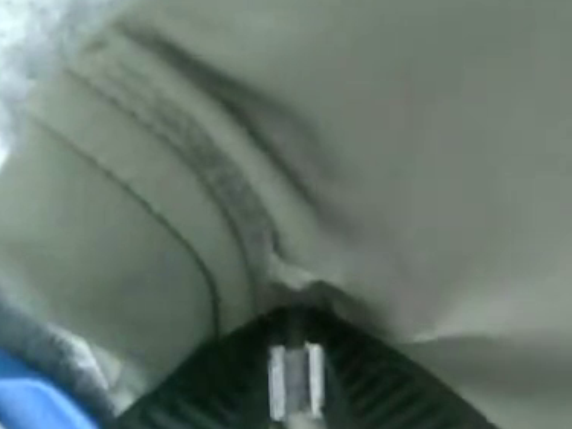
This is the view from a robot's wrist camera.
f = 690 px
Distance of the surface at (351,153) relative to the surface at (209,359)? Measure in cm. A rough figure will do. 4 centimetres.
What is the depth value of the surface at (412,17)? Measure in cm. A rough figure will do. 10 centimetres.
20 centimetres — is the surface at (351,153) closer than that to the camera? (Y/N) Y.
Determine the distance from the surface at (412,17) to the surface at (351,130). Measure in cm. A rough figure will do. 2 centimetres.
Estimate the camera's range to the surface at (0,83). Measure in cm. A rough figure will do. 10 centimetres.
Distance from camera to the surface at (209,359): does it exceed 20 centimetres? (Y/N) N.
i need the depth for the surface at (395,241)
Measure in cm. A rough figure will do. 11 centimetres.
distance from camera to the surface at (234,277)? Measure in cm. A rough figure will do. 12 centimetres.
